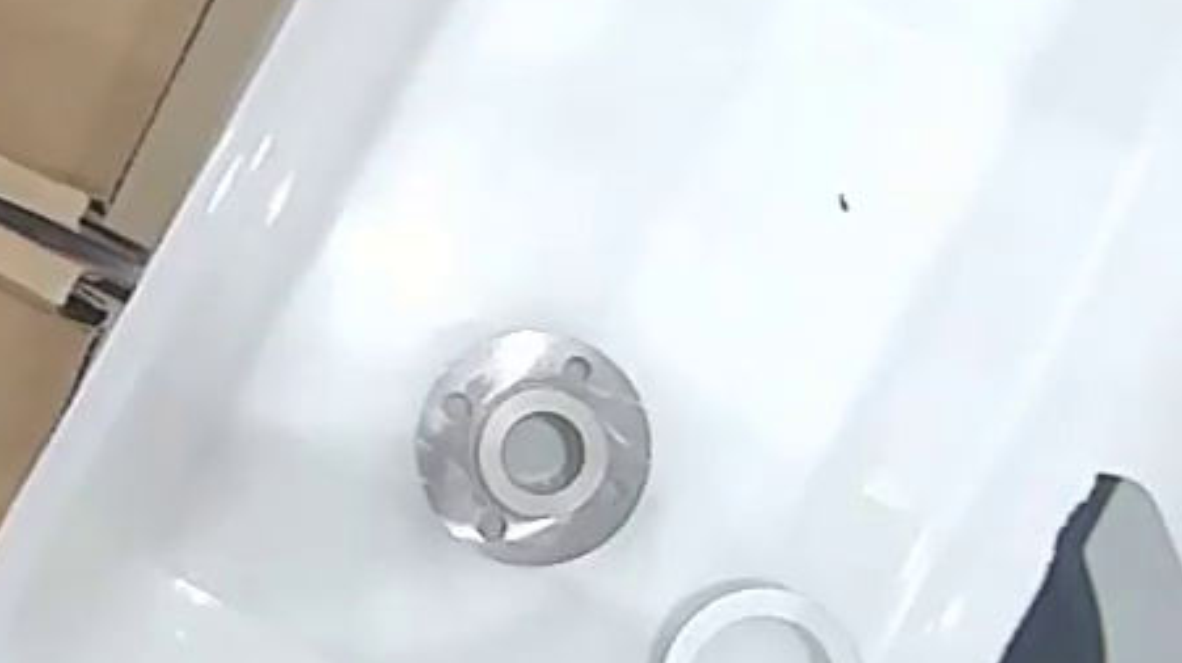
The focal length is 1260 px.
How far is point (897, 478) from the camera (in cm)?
31.3
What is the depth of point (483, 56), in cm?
30.6
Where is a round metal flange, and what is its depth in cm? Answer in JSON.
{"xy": [530, 452], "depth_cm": 29.7}
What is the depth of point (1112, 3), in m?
0.313
